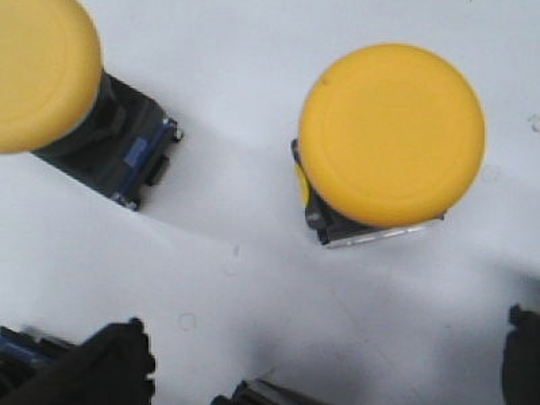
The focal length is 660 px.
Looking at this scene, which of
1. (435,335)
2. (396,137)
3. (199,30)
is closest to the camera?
(396,137)

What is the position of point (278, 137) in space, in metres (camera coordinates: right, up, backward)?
(0.003, 0.021, -0.212)

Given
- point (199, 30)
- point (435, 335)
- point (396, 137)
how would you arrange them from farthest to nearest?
point (199, 30), point (435, 335), point (396, 137)

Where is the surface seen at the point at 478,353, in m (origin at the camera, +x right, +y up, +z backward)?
(0.063, -0.046, -0.196)

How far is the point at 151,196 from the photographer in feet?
0.694

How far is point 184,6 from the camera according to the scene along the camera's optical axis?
22.2 cm

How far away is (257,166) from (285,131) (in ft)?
0.048

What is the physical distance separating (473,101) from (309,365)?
3.95 inches

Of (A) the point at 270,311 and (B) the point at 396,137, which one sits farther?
(A) the point at 270,311

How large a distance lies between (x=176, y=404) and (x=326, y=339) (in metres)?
0.048

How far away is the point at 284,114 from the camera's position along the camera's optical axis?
213 millimetres

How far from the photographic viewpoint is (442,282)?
0.657 feet

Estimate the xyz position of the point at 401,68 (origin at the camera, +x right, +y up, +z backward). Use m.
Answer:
(0.027, 0.028, -0.135)

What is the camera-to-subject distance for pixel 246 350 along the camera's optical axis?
201mm

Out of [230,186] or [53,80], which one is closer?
[53,80]

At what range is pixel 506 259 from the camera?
20.0 centimetres

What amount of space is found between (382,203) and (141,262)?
0.330ft

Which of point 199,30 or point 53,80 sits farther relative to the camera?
point 199,30

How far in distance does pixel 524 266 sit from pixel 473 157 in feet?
0.269

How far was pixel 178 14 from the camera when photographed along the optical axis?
221 millimetres

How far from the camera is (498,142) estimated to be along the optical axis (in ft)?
0.676

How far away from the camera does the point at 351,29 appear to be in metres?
0.216

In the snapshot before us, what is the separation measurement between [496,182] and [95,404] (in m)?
0.148
